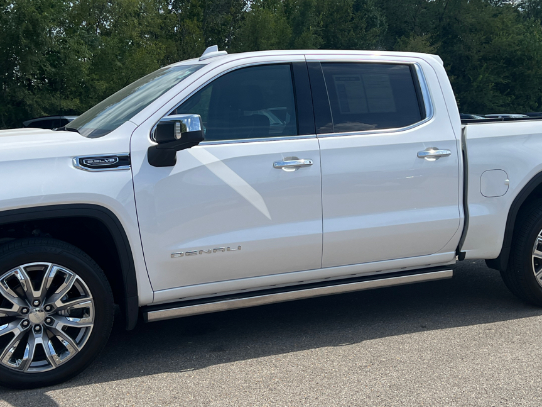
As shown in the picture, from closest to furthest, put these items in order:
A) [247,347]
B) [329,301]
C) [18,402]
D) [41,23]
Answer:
[18,402]
[247,347]
[329,301]
[41,23]

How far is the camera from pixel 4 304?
13.6 ft

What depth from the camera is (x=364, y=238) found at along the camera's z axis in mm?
4873

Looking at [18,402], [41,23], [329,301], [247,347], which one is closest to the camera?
[18,402]

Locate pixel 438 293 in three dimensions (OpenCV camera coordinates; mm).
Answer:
(1450, 779, 6188)

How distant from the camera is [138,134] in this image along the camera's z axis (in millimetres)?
4407

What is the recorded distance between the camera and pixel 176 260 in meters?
4.43

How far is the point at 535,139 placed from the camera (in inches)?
213

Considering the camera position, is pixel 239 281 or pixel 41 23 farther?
pixel 41 23

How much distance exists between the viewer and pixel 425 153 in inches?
198

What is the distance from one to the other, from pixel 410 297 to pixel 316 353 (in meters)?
1.63

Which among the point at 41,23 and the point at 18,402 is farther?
the point at 41,23

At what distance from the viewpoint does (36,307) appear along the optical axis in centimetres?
418

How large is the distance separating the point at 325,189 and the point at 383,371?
1.22 metres

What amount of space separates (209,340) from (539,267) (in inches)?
101

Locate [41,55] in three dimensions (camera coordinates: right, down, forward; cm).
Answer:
(-938, -608, 2960)

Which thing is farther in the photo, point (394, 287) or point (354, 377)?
point (394, 287)

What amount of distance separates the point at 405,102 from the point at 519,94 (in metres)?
57.7

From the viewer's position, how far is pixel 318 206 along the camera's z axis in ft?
15.5

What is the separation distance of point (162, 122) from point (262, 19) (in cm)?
4113

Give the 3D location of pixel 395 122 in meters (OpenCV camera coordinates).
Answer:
(0.89, -0.57, 5.06)

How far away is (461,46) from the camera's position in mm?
57266

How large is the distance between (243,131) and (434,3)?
56.9m
